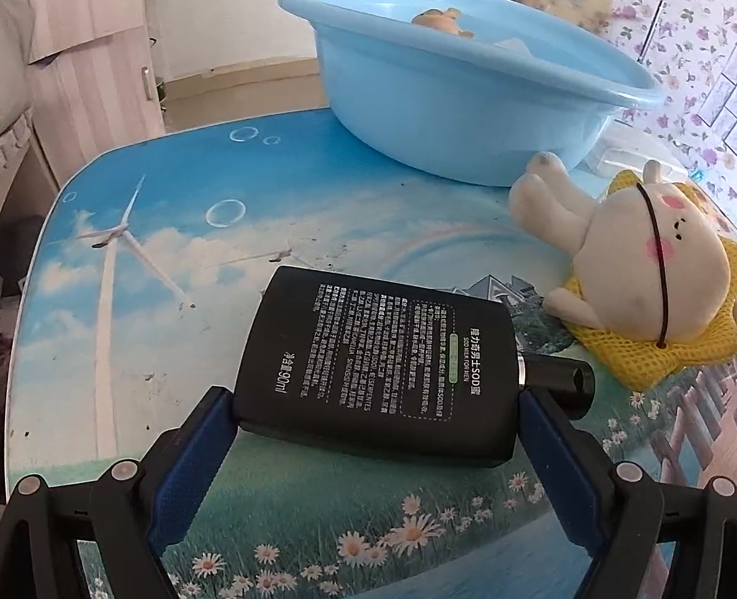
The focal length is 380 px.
Please report the distance between the lens and the spot at pixel [331, 354].
Estimated at 0.114 meters.
Is the spot at pixel [403, 411] less than 0.082 meters from the camera?
No.
In this picture, how far from the camera is the spot at pixel [662, 228]?
Somewhere near 0.117 meters.
Find the depth of the spot at pixel [351, 25].
About 0.122 meters from the camera.
Now determine: the spot at pixel [668, 424] or the spot at pixel [365, 513], which is farther from the camera?
the spot at pixel [668, 424]
Report the depth value at the spot at pixel [614, 445].
Roughly 0.127 meters.
Quick check: how far is the spot at pixel [662, 228] from the spot at pixel [403, 411]?
0.123 meters or so.
